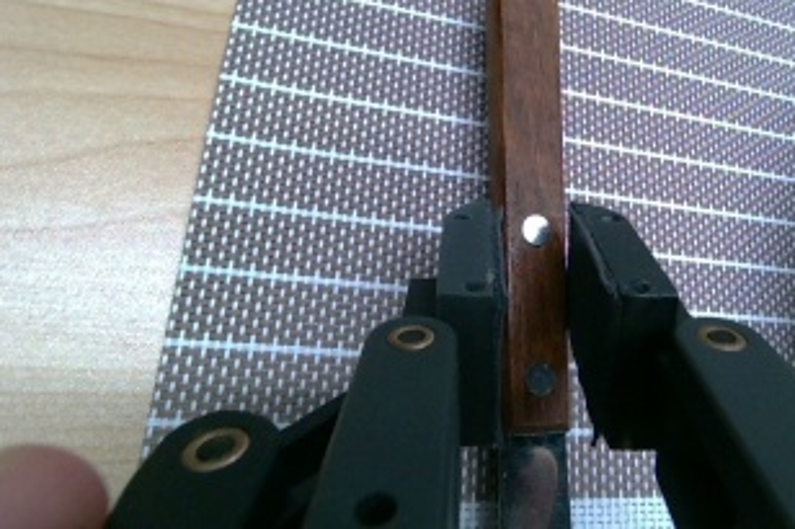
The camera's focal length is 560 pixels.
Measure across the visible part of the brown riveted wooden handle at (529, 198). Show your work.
Actual size: about 1.2 cm
Edge pixels: (493, 200), (562, 198)
Size in the image = sqrt((562 - 493)^2 + (200 - 198)^2) = 69 px
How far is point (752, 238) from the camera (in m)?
0.14
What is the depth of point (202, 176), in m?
0.10
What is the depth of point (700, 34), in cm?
15.5
